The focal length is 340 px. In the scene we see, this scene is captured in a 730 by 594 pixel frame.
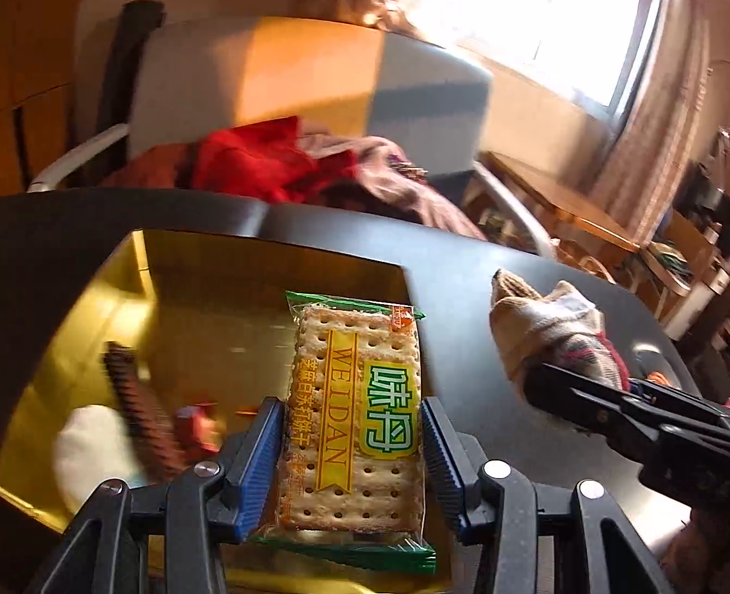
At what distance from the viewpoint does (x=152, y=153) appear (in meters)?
0.64

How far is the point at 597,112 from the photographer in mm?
1167

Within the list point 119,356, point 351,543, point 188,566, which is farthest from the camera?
point 119,356

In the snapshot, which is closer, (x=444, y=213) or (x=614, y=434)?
(x=614, y=434)

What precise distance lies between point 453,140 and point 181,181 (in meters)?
0.79

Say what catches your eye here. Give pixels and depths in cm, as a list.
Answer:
- grey chair (303, 70): 79.7 cm
- gold container (84, 316): 19.8 cm
- sock (538, 321): 13.3 cm
- green-edged cracker packet (358, 414): 10.3 cm
- red wrapper (199, 420): 17.5 cm
- dark ridged biscuit (139, 414): 16.1 cm

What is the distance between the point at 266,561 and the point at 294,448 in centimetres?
13.1

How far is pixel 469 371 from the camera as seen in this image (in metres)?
0.32

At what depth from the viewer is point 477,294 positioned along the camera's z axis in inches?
16.85

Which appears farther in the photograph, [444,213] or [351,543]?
[444,213]

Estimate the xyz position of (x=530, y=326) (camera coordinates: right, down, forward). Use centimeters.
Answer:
(7.3, 1.2, 13.4)

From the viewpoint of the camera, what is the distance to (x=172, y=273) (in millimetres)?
306

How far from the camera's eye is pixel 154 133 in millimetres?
804

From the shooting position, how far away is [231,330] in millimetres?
282

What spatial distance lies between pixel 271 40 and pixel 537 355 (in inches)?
41.12

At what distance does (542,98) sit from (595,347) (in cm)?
151.8

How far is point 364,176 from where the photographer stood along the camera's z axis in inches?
25.06

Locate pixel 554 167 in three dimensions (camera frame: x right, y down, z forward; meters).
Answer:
(0.907, -0.629, 1.339)
